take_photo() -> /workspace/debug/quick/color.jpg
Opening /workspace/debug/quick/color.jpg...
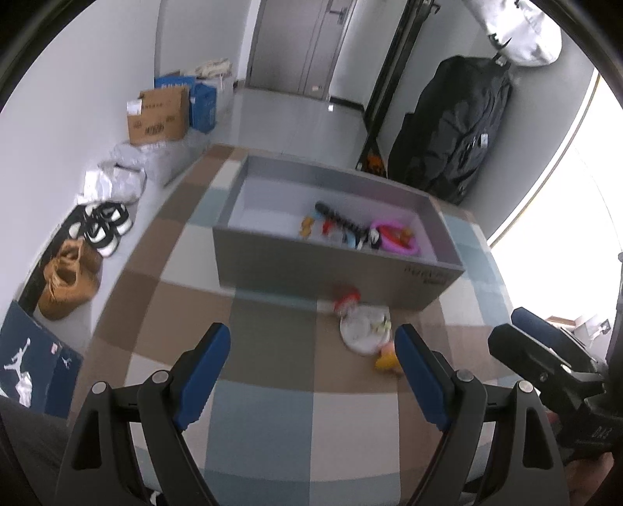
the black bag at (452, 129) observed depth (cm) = 37.2
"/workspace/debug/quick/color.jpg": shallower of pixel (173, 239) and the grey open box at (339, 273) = grey open box at (339, 273)
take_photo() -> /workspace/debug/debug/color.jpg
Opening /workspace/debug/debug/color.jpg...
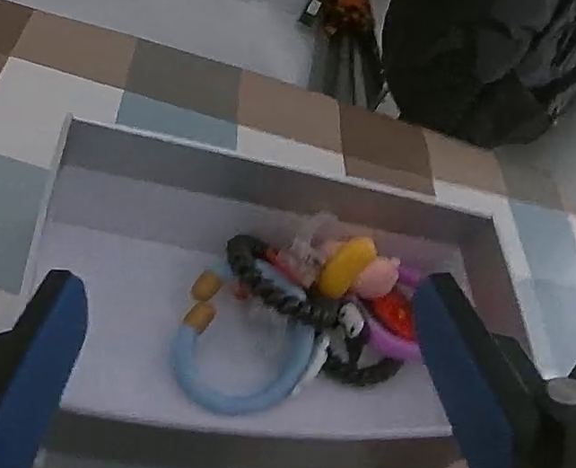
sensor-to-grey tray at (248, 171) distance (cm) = 19.5
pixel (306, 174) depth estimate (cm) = 19.9
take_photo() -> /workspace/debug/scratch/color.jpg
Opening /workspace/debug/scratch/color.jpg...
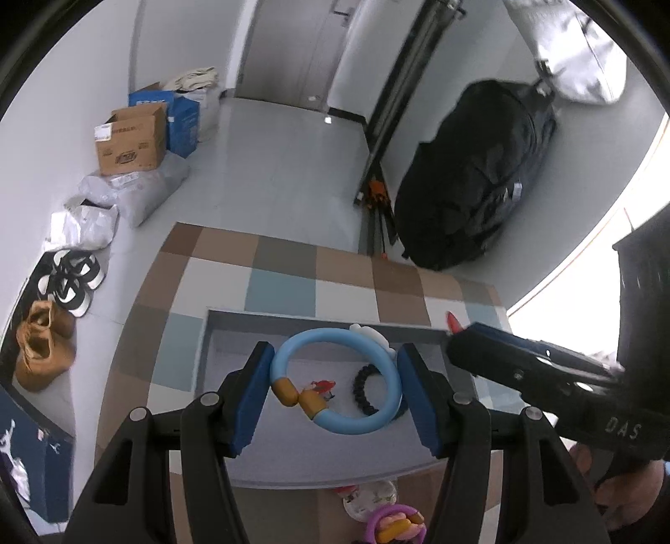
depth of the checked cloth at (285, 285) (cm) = 23.7
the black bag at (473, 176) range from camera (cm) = 36.4
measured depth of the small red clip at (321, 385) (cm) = 17.1
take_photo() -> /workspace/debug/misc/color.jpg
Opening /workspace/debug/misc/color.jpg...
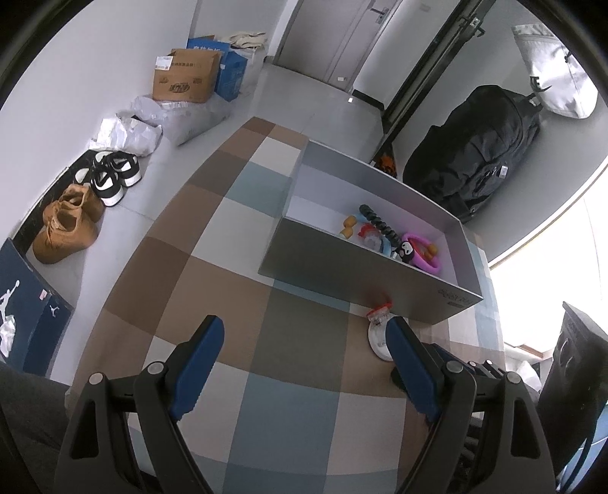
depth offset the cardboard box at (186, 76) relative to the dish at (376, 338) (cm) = 46.7
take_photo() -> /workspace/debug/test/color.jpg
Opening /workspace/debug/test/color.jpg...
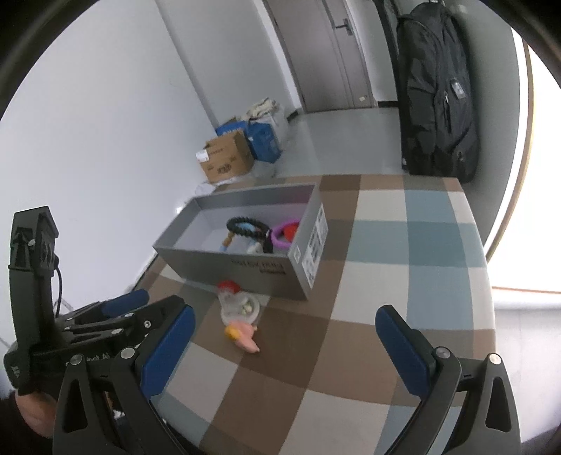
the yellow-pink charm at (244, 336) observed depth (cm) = 16.3
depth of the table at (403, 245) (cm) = 19.6
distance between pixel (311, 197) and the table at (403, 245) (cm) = 10.5
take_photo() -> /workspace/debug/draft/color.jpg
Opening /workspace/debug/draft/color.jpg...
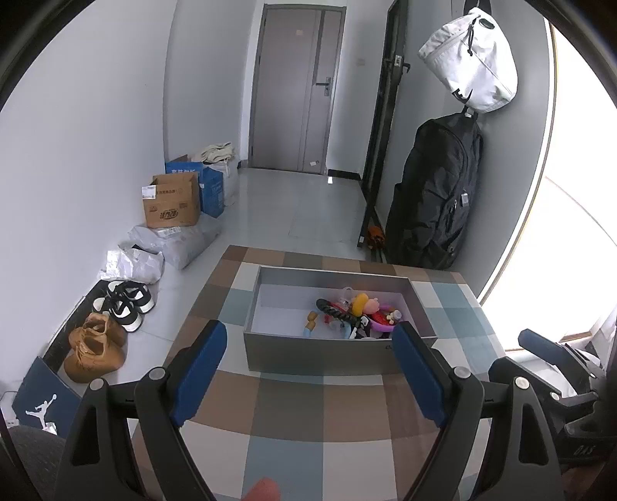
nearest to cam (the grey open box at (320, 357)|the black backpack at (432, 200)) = grey open box
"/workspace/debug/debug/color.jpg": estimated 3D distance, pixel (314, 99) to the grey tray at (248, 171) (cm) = 14.7
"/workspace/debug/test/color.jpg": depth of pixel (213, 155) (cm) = 106.6
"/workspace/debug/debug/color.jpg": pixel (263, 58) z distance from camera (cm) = 102.6
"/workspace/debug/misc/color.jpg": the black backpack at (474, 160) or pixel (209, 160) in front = pixel (209, 160)
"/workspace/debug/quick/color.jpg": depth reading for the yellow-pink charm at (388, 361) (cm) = 14.9
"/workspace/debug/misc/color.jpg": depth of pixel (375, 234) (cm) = 21.2
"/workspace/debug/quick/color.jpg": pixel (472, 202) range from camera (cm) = 47.0
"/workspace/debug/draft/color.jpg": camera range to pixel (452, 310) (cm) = 31.5
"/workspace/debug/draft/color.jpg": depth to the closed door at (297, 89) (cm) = 190.6
